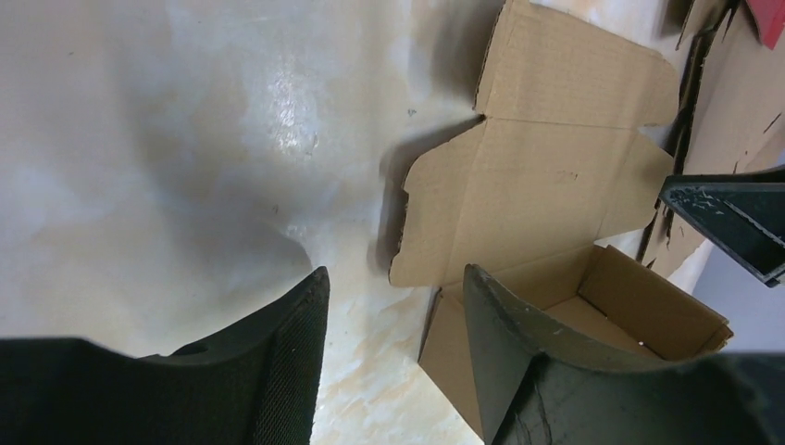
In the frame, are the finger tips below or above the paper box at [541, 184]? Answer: below
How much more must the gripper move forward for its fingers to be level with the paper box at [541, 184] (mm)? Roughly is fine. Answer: 86 mm
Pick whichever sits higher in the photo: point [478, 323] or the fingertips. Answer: the fingertips
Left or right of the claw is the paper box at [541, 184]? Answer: right
